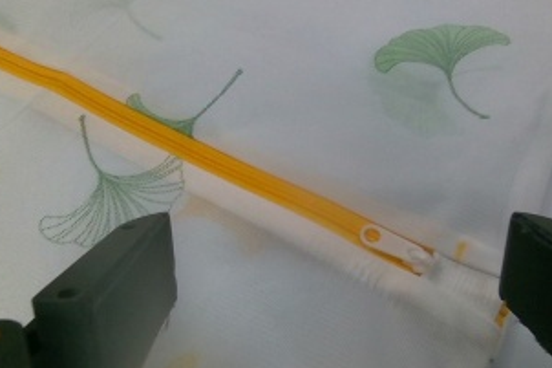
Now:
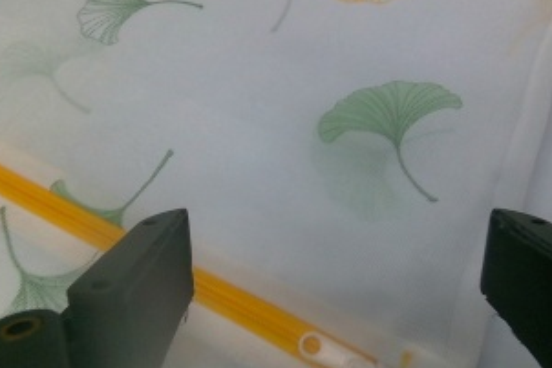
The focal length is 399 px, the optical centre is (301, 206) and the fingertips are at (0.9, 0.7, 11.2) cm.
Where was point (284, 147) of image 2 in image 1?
[342, 74]
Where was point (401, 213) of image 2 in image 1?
[453, 128]
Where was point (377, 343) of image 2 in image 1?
[433, 235]
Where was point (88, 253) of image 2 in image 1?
[160, 157]
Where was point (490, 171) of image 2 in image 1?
[538, 92]
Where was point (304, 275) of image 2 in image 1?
[363, 179]
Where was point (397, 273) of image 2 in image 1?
[451, 178]
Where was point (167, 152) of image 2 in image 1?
[236, 71]
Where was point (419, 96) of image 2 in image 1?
[469, 35]
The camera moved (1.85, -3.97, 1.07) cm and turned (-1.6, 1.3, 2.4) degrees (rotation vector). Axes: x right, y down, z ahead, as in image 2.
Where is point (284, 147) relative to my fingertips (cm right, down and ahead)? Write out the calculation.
Same point in image 1: (342, 74)
Lens distortion: small
Without the rotation = (342, 74) rotated by (1.6, -1.3, -2.4) degrees = (327, 60)
Shift in y = 60 - 147 = -87 px
Pixels from centre = 60 - 206 = -146 px
Depth = (focal length × move down - pixels from centre × move ahead) / shift = (399 × (-3.97) - (-146) × 1.07) / (-87) = (-1584.03 - (-156.22)) / (-87) = -1427.81 / (-87) = 16.4 cm
Right of the camera = (x - centre x) × depth / focal length = (284 - 301) × 16.4 / 399 = -0.7 cm
Down from the camera = (y - centre y) × depth / focal length = (147 - 206) × 16.4 / 399 = -2.4 cm
Offset = (right, down, depth) - fingertips = (-0.7, -2.4, 16.4) - (0.9, 0.7, 11.2) = (-1.6, -3.1, 5.2) cm
Would closing now pinch that exact spot? no
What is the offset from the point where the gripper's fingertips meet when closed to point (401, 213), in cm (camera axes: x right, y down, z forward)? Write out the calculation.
Same point in image 1: (453, 128)
Lens distortion: small
Without the rotation = (453, 128) rotated by (1.6, -1.3, -2.4) degrees = (440, 111)
Shift in y = 111 - 213 = -102 px
Pixels from centre = 111 - 206 = -95 px
Depth = (focal length × move down - pixels from centre × move ahead) / shift = (399 × (-3.97) - (-95) × 1.07) / (-102) = (-1584.03 - (-101.65)) / (-102) = -1482.38 / (-102) = 14.5 cm
Right of the camera = (x - centre x) × depth / focal length = (401 - 301) × 14.5 / 399 = 3.6 cm
Down from the camera = (y - centre y) × depth / focal length = (213 - 206) × 14.5 / 399 = 0.3 cm
Offset = (right, down, depth) - fingertips = (3.6, 0.3, 14.5) - (0.9, 0.7, 11.2) = (2.7, -0.4, 3.3) cm
Would closing now pinch that exact spot? no
